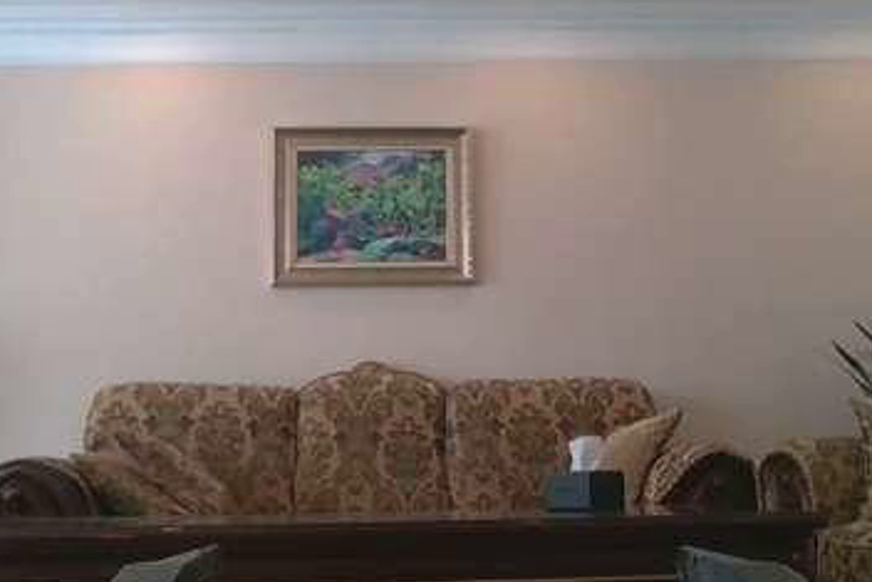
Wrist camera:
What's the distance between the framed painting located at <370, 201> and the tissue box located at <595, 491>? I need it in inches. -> 84.7in
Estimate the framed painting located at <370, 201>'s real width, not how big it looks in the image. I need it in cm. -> 77.0cm
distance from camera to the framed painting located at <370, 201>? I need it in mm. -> 3882mm
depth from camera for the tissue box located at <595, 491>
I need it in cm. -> 198.7cm
